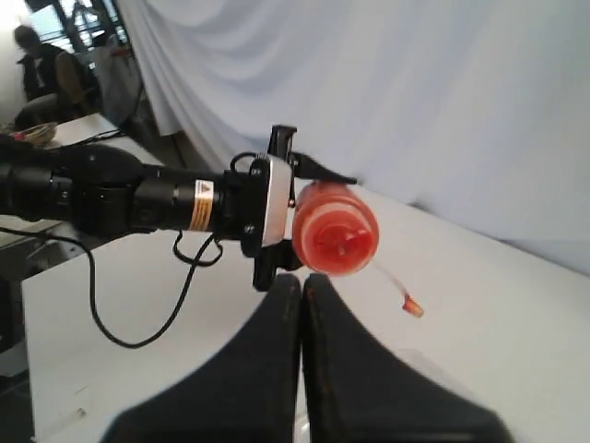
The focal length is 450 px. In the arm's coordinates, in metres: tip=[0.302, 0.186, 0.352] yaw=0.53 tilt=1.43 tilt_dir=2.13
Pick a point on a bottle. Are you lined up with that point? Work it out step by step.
Bottle: pixel (336, 230)
Going straight down, the gripper lands: below the image
Gap right in the image ≈ 0.013 m
Gap up in the image ≈ 0.200 m
Image right, in the arm's axes = (cos(yaw), sin(yaw)) = (cos(0.53), sin(0.53)) = (0.863, 0.506)
Image up, in the arm's axes = (-sin(yaw), cos(yaw)) = (-0.506, 0.863)
Move = gap right × image right + gap up × image up = 0.013 × (0.863, 0.506) + 0.200 × (-0.506, 0.863) = (-0.090, 0.179) m
Goal = tip + move = (0.302, 0.186) + (-0.090, 0.179) = (0.212, 0.365) m
Distance to move = √((-0.090)² + 0.179²) = 0.200 m
Lined up (within 0.02 m)? 0.200 ≥ 0.02, so no
